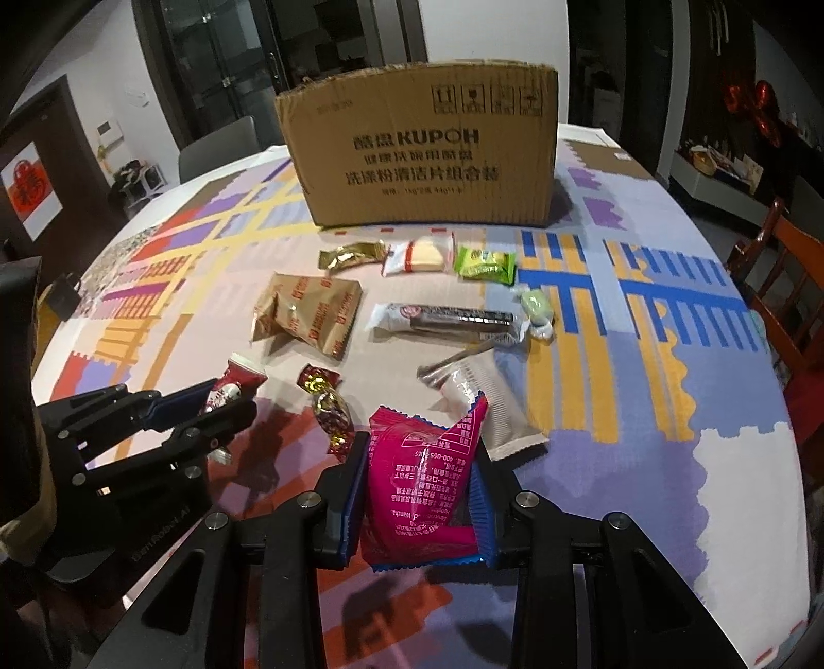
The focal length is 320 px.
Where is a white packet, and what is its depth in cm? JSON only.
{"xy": [425, 254], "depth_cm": 24.1}
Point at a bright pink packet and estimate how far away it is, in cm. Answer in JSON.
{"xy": [418, 463], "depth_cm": 9.1}
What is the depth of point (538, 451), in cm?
15.4
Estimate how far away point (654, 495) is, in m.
0.125
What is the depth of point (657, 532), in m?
0.112
